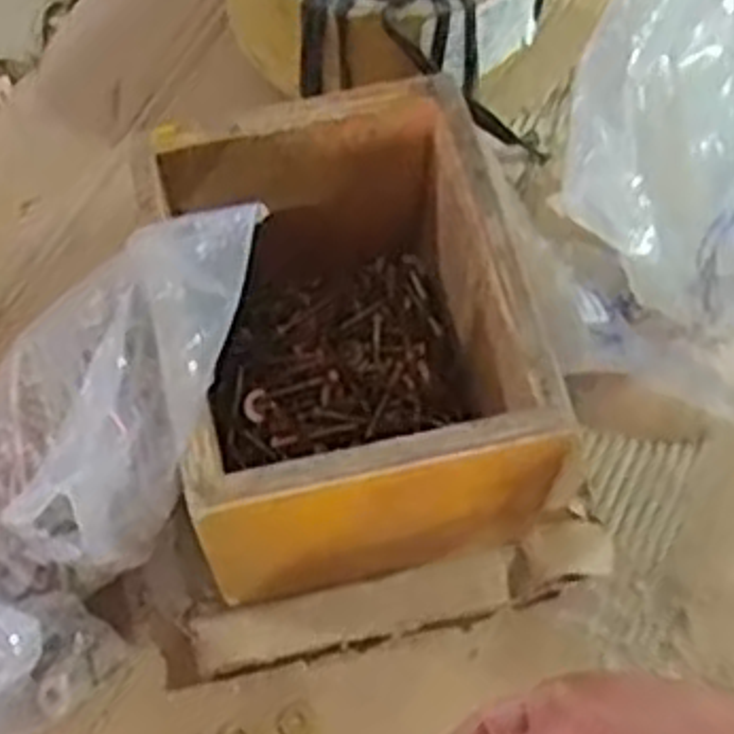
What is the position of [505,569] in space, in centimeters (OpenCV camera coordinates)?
(7.8, 11.3, 68.5)

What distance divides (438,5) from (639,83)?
216mm

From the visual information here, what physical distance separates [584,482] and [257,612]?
0.199 metres

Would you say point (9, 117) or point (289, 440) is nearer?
point (289, 440)

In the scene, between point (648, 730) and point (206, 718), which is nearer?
point (648, 730)

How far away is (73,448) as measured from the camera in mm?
496

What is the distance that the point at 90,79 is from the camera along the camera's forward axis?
80.8 centimetres

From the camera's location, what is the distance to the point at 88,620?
635 millimetres

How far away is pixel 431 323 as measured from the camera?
720mm

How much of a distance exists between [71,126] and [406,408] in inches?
12.08

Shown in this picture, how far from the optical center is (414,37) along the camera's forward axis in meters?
0.712

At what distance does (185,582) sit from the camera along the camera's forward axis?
0.673 metres

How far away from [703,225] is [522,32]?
0.275 metres

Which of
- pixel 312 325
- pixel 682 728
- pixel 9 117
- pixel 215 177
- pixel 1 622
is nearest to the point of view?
pixel 682 728

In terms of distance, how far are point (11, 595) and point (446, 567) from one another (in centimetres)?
23.7

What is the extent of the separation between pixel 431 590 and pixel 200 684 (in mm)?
136

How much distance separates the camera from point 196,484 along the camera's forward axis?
20.87 inches

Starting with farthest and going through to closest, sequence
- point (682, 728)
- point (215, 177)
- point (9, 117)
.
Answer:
point (9, 117) → point (215, 177) → point (682, 728)

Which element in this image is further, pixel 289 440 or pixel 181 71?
pixel 181 71

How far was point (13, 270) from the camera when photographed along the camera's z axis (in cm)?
76.5

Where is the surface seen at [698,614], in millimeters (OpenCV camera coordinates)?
(183, 136, 679)

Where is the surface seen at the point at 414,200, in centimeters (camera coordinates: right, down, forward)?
(2.8, -9.6, 69.1)

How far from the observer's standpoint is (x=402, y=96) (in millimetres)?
610
